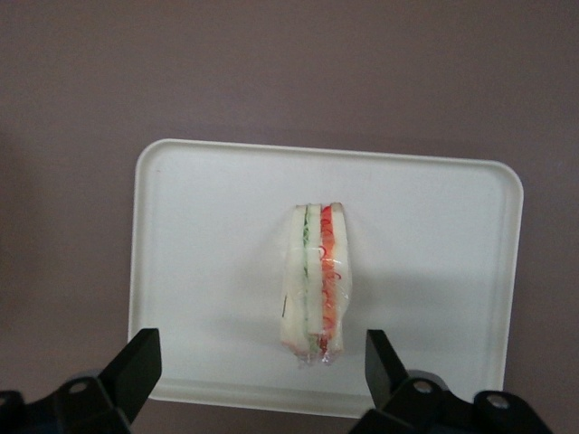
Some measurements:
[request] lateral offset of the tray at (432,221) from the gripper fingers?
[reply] 6.1 in right
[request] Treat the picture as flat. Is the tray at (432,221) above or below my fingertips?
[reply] above
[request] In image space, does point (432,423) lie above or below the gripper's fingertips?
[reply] below
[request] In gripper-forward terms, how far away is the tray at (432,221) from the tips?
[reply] 7.6 in
